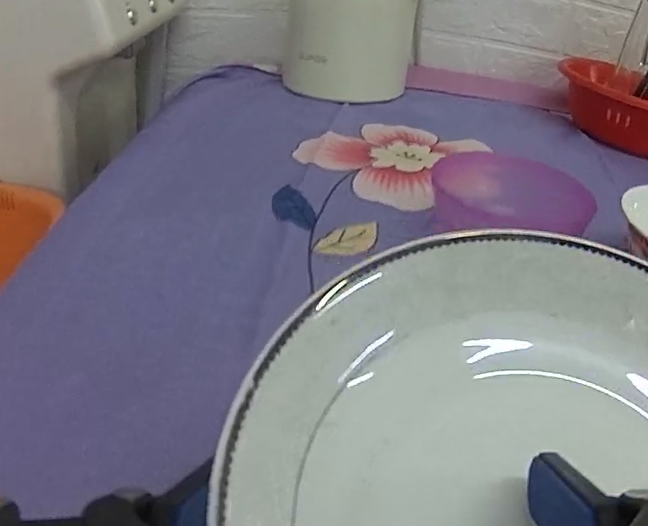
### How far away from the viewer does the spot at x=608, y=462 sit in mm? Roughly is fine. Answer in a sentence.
From the lens, the spot at x=608, y=462 is about 159 millimetres away.

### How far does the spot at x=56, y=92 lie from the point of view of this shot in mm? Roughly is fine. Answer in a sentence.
The estimated depth of the spot at x=56, y=92 from the camera is 537 millimetres.

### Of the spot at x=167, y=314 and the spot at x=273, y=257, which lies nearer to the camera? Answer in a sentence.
Between the spot at x=167, y=314 and the spot at x=273, y=257, the one more in the foreground is the spot at x=167, y=314.

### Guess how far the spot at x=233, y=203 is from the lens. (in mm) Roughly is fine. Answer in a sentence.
From where the picture was taken, the spot at x=233, y=203 is about 405 millimetres away.

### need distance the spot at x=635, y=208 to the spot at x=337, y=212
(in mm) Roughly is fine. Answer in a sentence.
The straight-line distance between the spot at x=635, y=208 and the spot at x=337, y=212 is 188 millimetres.

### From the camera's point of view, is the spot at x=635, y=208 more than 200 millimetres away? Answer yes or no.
yes

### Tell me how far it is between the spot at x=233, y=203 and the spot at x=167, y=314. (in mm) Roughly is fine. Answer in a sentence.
As the crow flies, the spot at x=233, y=203 to the spot at x=167, y=314 is 121 millimetres.

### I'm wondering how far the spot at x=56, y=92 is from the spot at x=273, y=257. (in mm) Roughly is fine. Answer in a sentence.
A straight line from the spot at x=273, y=257 to the spot at x=56, y=92 would be 331 millimetres long.

